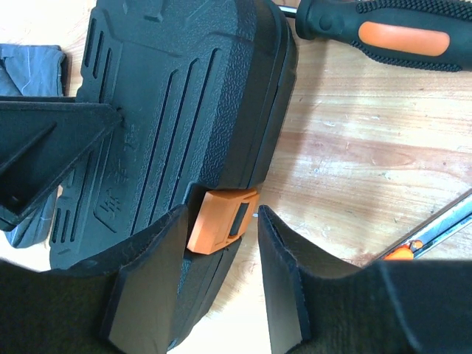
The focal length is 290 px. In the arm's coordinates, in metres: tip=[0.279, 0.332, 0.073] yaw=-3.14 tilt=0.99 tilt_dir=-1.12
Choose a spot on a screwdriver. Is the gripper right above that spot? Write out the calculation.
Screwdriver: at (410, 33)
Spot straight below the gripper: (238, 209)
Error right in the picture: about 0.082 m
Error up in the picture: about 0.083 m
Picture right, in the arm's axes = (cos(yaw), sin(yaw)) = (cos(-3.14), sin(-3.14)) = (-1.000, -0.002)
Picture up, in the arm's axes = (-sin(yaw), cos(yaw)) = (0.002, -1.000)
Move = error right * picture right + error up * picture up = 0.082 * (-1.000, -0.002) + 0.083 * (0.002, -1.000) = (-0.082, -0.083) m
Goal = tip + move = (0.279, 0.332) + (-0.082, -0.083) = (0.197, 0.249) m
Distance to move = sqrt((-0.082)^2 + (-0.083)^2) = 0.117 m
Lined up (within 0.02 m)? 0.117 >= 0.02, so no
